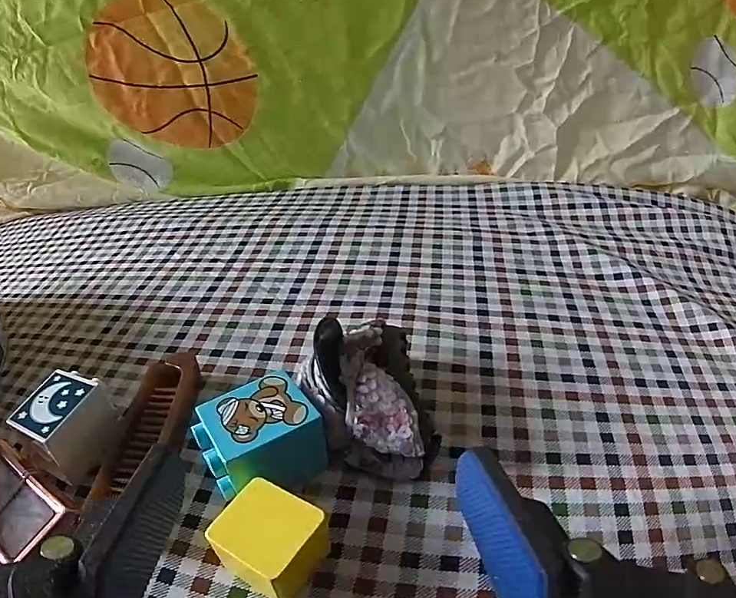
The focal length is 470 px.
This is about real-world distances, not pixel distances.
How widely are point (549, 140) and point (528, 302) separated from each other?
18.5 cm

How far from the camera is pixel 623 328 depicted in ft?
0.790

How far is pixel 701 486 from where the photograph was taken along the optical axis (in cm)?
15.2

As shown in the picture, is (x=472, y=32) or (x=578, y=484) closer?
(x=578, y=484)

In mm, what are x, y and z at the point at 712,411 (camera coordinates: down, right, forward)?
(52, 174, 184)

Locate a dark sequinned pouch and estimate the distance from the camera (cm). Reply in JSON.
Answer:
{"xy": [374, 406], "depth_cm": 16.4}

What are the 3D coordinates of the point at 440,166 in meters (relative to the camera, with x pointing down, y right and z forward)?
(-0.118, 0.066, 0.407)

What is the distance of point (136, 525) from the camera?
2.95 inches

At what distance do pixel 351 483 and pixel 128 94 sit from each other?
370 millimetres

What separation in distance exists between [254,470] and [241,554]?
1.35 inches

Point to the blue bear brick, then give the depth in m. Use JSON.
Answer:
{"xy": [263, 421], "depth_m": 0.157}

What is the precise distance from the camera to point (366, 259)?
31.0 cm

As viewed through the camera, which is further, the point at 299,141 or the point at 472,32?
the point at 299,141

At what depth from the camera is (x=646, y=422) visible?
0.605 ft

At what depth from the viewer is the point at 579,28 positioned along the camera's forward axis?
30.9cm

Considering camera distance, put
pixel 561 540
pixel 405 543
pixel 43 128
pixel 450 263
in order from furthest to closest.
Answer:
pixel 43 128
pixel 450 263
pixel 405 543
pixel 561 540

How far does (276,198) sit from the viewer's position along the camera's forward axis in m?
0.409

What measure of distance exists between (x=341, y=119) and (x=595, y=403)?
29.5cm

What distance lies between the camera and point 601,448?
175mm

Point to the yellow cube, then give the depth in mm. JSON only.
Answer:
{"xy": [272, 538], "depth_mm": 125}
